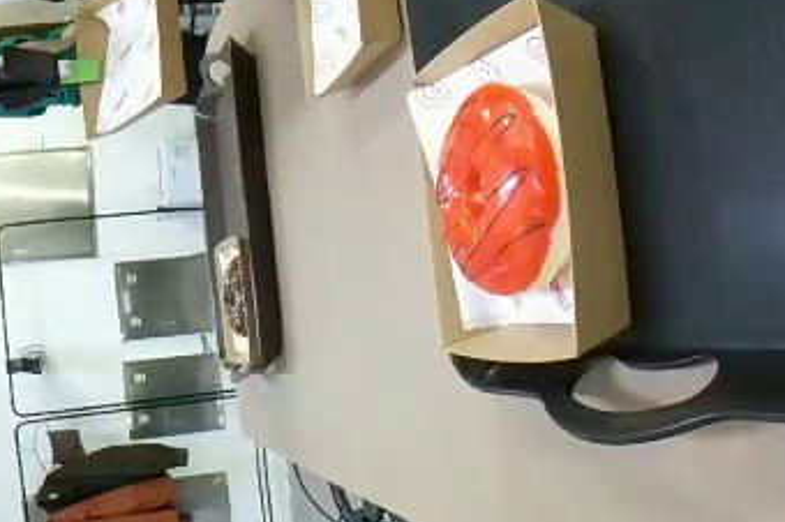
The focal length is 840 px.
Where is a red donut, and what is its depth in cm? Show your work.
Pixel: (497, 165)
Opposite edges: (499, 84), (499, 294)
Size in the image = 294 − 84 = 210 px
True size ≈ 9.3 cm
Depth = focal length × true size / size in the image = 840 × 9.3 / 210 = 37.2 cm
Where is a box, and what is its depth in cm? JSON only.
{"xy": [527, 45], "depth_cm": 31.6}
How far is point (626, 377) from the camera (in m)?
0.328
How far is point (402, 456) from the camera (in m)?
0.606
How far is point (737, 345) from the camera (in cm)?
26.4
